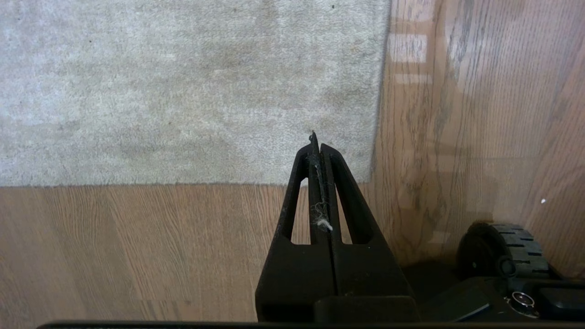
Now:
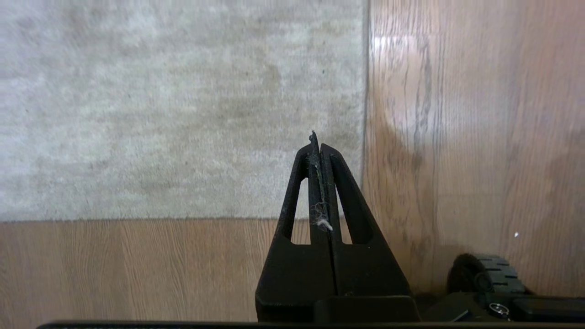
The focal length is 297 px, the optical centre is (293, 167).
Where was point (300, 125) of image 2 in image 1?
[302, 77]
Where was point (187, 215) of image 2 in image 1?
[177, 181]
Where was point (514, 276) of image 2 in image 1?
[538, 253]
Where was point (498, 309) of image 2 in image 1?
[522, 299]
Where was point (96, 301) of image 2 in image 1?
[93, 264]
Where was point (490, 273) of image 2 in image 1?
[511, 250]
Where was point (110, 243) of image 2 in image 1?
[98, 209]
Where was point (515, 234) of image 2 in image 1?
[542, 200]
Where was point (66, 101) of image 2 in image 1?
[13, 47]
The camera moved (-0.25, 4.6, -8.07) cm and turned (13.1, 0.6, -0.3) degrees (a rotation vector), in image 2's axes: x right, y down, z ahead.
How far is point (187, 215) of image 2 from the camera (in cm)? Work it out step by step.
Same point in image 1: (177, 181)
Lens distortion: small
Corrected for the turn = (177, 181) rotated by (-13.1, -0.6, 0.3) degrees = (169, 251)
Shift in y = 251 - 215 = 36 px
Pixels from centre = 251 - 167 = 84 px
Depth = (focal length * move down - pixels from centre * move ahead) / shift = (297 * 4.6 - 84 * (-8.07)) / 36 = (1366.2 - (-677.88)) / 36 = 2044.08 / 36 = 56.8 cm
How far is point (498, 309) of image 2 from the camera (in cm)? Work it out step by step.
Same point in image 1: (522, 299)
Lens distortion: small
Corrected for the turn = (522, 299) rotated by (-13.1, -0.6, 0.3) degrees = (549, 391)
Shift in y = 391 - 309 = 82 px
Pixels from centre = 391 - 167 = 224 px
Depth = (focal length * move down - pixels from centre * move ahead) / shift = (297 * 4.6 - 224 * (-8.07)) / 82 = (1366.2 - (-1807.68)) / 82 = 3173.88 / 82 = 38.7 cm
